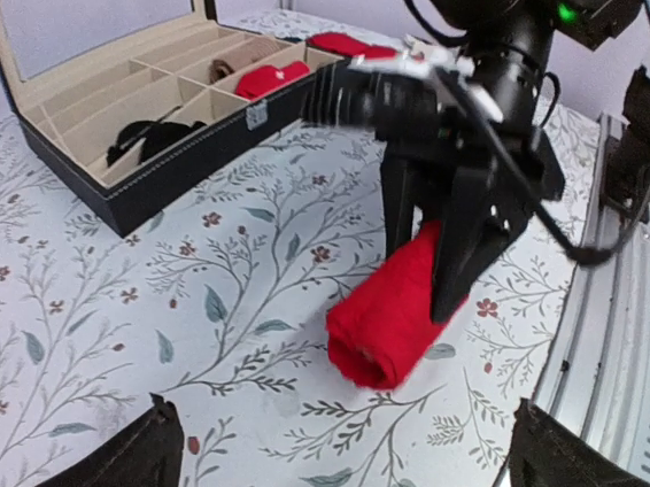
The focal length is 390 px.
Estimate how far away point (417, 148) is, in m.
0.198
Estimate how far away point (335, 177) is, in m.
0.360
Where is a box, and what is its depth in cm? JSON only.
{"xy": [72, 109], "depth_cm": 34.5}
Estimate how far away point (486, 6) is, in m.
0.169
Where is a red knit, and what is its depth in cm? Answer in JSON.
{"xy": [381, 330], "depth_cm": 16.9}
